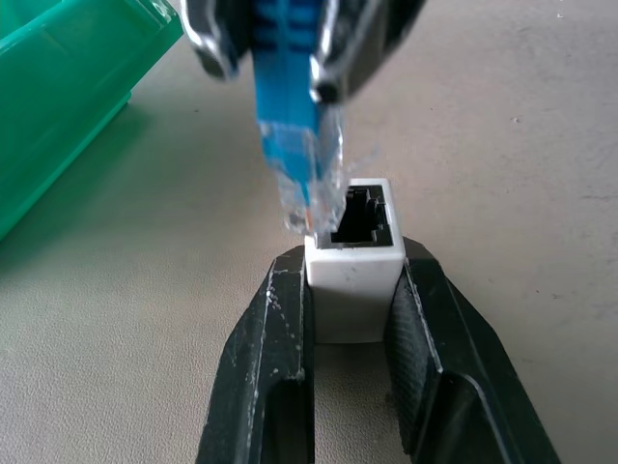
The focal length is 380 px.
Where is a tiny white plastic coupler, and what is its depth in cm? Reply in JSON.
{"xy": [349, 259], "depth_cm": 7.0}
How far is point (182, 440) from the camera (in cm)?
7.7
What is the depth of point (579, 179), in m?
0.121
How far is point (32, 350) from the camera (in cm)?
9.2
